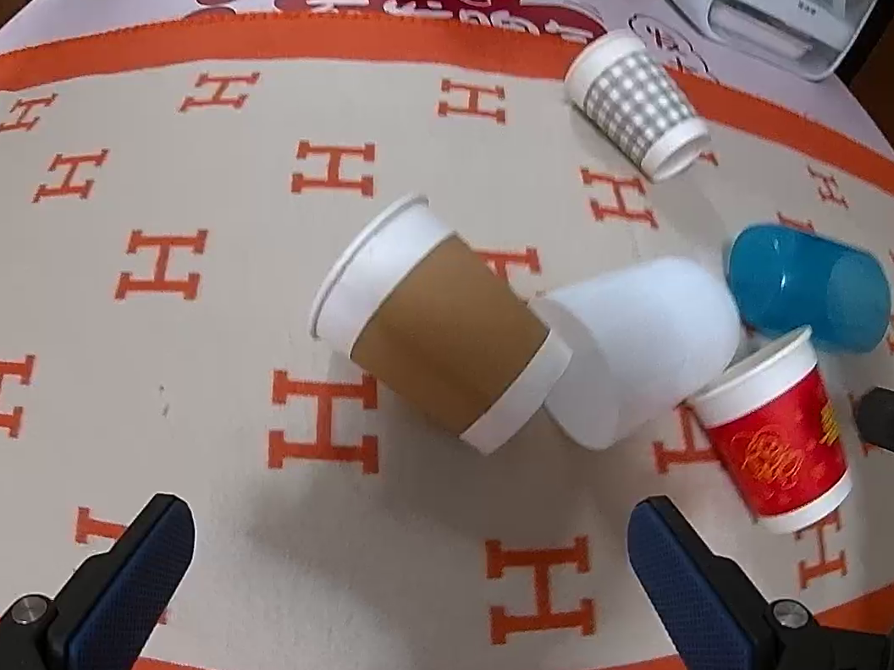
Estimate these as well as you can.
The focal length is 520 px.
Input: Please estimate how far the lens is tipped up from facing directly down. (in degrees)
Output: 30°
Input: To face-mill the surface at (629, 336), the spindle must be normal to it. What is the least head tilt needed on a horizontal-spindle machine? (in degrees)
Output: 79°
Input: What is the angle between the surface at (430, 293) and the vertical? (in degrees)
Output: 65°
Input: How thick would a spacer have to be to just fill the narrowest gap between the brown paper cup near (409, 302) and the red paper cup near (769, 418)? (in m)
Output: 0.070 m
